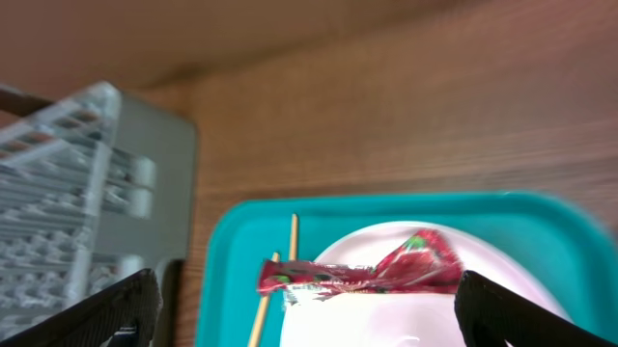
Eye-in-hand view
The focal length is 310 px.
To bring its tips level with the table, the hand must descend 159 millimeters.
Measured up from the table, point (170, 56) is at 43 millimeters.
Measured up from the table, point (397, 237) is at 23 millimeters.
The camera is 250 millimeters above the table.
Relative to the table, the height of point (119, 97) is 86 millimeters.
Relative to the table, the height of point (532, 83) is 0 millimeters.
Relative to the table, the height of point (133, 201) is 59 millimeters.
